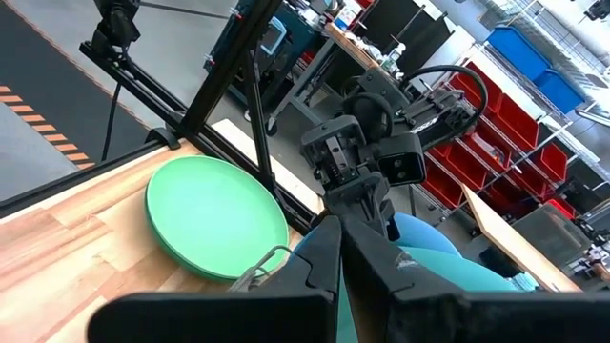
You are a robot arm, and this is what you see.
If you measured straight from the spot at (76,102) to the spot at (504,264) with a ruler, what would you get (m)? A rough figure will do. around 3.1m
Ranking the spot at (504,264) and the spot at (192,127) by distance from the camera, which comes out farther? the spot at (504,264)
Is the spot at (76,102) in excess of 3m from the lens? no
Estimate how far the spot at (496,192) lies from the spot at (410,239) in the physical scene. I need it in m. A rough figure will do. around 4.0m
Ranking the spot at (93,292) and the spot at (496,192) by distance from the camera, which comes out farther? the spot at (496,192)
